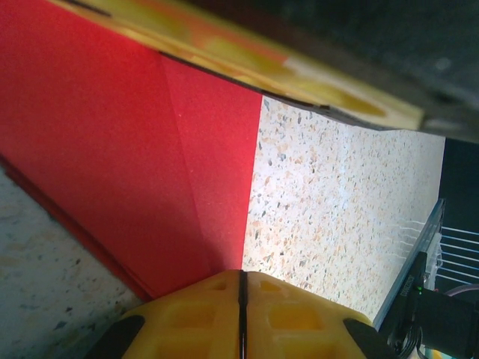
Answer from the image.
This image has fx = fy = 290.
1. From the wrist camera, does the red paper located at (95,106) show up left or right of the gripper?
Left, as far as I can tell.
